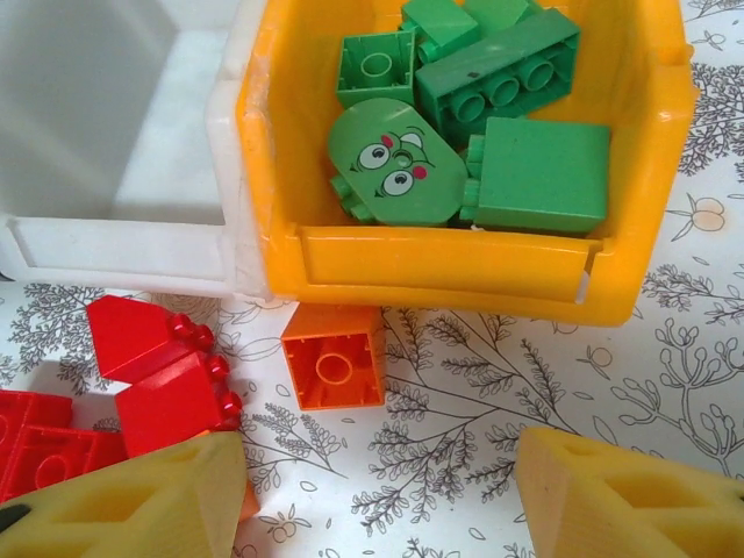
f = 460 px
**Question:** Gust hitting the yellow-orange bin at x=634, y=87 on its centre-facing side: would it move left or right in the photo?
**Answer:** right

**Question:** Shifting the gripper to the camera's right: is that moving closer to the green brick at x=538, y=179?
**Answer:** yes

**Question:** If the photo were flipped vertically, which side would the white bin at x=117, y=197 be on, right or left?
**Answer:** left

